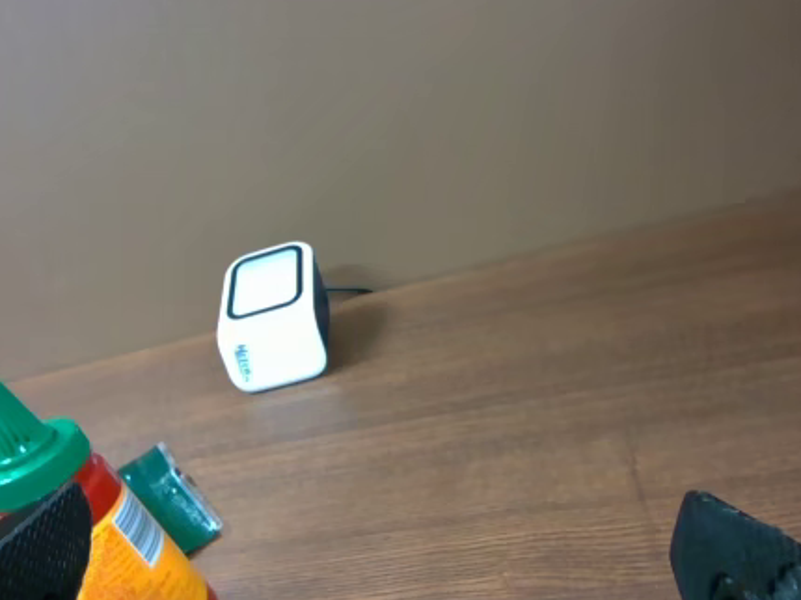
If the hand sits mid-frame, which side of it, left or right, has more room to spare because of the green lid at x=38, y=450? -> Right.
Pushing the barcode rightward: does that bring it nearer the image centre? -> Yes.
